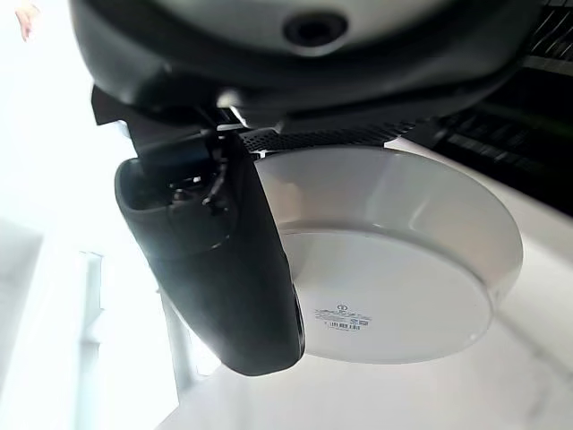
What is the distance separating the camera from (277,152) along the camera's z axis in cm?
11.2

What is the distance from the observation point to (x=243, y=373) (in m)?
0.088

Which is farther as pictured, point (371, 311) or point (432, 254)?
point (371, 311)

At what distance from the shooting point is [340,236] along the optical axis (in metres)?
0.105

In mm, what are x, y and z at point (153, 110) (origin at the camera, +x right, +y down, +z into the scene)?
(-25, -22, 52)

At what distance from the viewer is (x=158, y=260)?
0.063m

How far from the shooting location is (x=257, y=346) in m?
0.079

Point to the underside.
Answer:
(384,269)

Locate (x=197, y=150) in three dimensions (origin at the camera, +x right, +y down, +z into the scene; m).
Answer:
(-0.018, -0.015, 0.056)

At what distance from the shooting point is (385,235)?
0.102 m

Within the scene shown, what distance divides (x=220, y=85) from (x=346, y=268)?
0.315 ft

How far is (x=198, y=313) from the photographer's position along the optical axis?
0.239 ft

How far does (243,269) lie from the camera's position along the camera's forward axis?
65 mm

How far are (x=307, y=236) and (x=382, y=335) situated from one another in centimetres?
9.9

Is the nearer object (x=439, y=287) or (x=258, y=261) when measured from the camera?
(x=258, y=261)

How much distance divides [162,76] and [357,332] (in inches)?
6.71

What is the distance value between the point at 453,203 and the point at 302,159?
2.43 inches

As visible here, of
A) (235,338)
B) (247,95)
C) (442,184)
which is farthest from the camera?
(442,184)
